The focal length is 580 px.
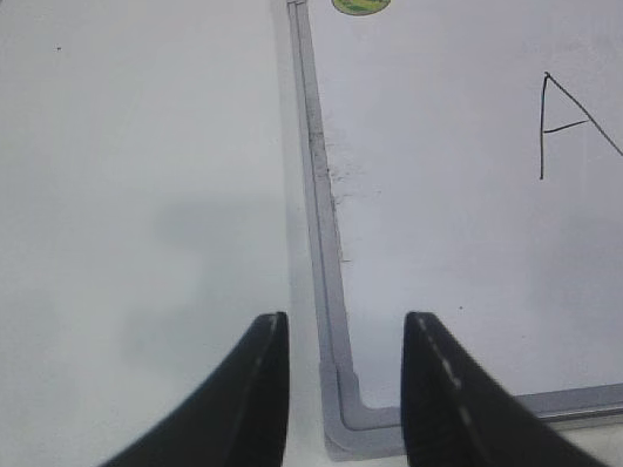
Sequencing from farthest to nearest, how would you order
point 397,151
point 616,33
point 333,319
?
point 616,33, point 397,151, point 333,319

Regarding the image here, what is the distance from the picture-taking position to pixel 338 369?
31.4 centimetres

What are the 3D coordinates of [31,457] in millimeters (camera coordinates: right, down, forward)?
(-142, 113, 307)

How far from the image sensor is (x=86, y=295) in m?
0.362

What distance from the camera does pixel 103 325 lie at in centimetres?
34.8

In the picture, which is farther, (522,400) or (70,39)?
(70,39)

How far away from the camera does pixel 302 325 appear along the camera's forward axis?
33.5 cm

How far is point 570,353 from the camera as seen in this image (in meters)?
0.306

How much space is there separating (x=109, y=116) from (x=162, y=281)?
0.168m

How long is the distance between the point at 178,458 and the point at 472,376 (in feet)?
0.150

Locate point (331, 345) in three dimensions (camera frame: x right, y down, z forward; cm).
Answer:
(1.1, 6.2, 32.4)

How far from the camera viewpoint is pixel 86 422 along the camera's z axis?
0.315 metres

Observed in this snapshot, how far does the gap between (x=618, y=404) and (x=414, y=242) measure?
0.452 ft

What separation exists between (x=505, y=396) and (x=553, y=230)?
0.296 meters

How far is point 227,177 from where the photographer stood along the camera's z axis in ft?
1.338

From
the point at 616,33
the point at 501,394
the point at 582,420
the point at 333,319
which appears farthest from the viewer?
the point at 616,33

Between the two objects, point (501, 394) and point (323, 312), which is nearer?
point (501, 394)

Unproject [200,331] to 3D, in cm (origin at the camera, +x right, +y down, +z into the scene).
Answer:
(-6.4, 5.6, 34.0)

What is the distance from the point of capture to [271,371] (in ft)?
0.315

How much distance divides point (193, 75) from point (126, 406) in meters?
0.275

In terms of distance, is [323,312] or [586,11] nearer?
[323,312]

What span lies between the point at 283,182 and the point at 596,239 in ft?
0.669

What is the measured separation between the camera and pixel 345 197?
38.5 cm
